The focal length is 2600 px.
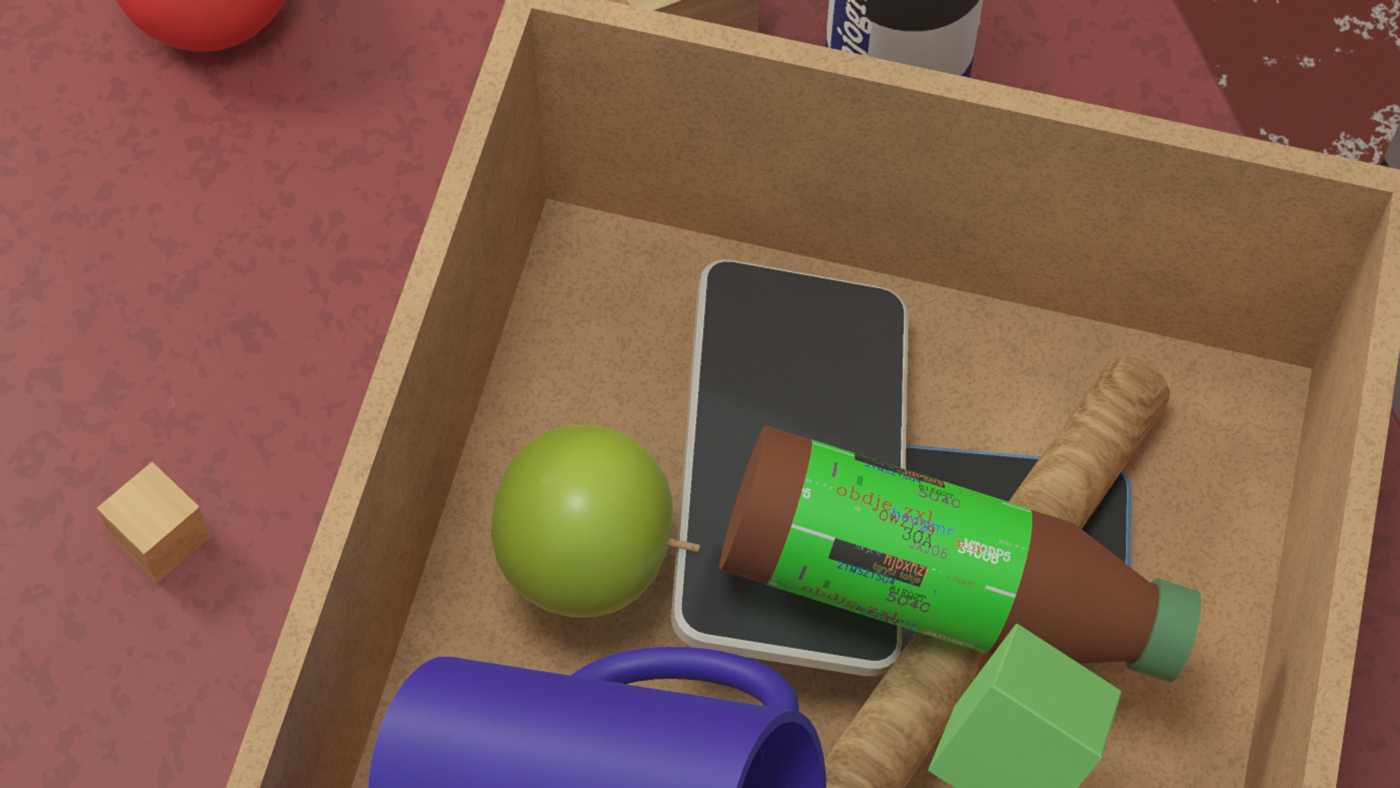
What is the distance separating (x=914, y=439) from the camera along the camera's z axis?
908mm

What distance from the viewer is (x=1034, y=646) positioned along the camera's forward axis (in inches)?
29.41

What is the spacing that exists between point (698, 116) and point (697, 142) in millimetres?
16

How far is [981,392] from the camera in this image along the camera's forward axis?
91.7 centimetres

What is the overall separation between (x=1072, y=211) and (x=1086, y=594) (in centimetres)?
14.9

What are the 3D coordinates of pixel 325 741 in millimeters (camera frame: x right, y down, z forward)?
(-114, 106, 793)

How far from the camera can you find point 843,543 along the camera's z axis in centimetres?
78.4

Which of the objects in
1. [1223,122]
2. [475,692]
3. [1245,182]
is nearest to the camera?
[475,692]

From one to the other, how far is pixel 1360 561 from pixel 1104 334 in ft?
0.62

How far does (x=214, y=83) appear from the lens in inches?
38.52

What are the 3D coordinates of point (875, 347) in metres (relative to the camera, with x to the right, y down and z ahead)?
(0.060, -0.016, 0.896)

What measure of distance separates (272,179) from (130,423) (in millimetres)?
110

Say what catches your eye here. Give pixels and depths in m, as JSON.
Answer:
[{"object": "phone", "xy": [802, 386], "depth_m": 0.880}, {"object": "mug", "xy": [596, 726], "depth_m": 0.708}]

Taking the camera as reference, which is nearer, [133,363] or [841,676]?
[841,676]

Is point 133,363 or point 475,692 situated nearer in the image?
point 475,692

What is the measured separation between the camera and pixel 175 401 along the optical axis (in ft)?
3.00

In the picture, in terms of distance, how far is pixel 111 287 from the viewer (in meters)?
0.94

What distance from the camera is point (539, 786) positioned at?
0.70 meters
